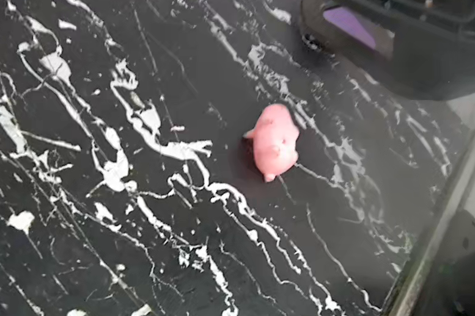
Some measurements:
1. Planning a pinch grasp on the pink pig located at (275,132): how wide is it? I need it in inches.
The pink pig located at (275,132): about 1.4 in.
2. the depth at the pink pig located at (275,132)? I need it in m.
Estimated at 0.285 m.
